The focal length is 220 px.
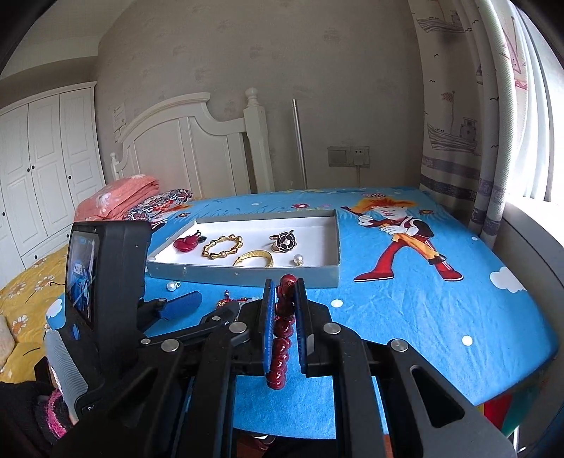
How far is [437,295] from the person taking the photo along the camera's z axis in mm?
196

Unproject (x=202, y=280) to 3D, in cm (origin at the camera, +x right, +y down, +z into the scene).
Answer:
(-11.1, 6.6, 28.1)

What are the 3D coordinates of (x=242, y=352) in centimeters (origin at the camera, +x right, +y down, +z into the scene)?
(-1.4, 4.1, 6.7)

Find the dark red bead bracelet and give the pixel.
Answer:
(280, 338)

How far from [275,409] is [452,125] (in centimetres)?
67.0

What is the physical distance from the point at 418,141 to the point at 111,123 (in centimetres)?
234.7

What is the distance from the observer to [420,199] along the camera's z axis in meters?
0.478

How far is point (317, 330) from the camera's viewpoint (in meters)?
0.076

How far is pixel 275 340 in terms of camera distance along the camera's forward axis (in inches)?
4.53

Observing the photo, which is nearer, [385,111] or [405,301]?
[405,301]

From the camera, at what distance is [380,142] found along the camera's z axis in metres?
0.776

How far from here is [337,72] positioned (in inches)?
27.69

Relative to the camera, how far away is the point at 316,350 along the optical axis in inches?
2.63

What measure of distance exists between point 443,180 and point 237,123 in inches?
34.25

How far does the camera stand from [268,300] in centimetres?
9.5

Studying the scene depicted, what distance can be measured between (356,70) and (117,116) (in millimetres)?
1918

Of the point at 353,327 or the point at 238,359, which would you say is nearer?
the point at 238,359

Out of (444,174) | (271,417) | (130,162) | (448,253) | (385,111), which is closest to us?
(271,417)
